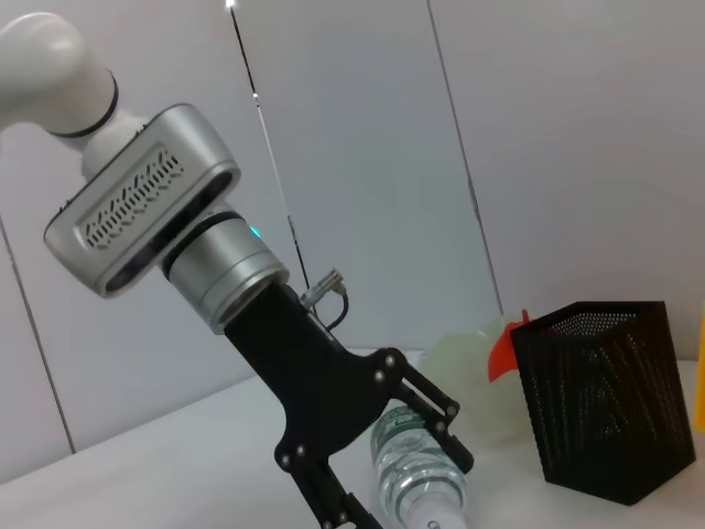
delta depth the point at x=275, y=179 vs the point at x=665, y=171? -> About 0.486 metres further away.
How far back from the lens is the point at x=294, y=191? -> That's 1.055 metres.
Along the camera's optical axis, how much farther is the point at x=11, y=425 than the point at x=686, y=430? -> About 0.413 metres.
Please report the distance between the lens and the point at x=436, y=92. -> That's 0.769 metres.
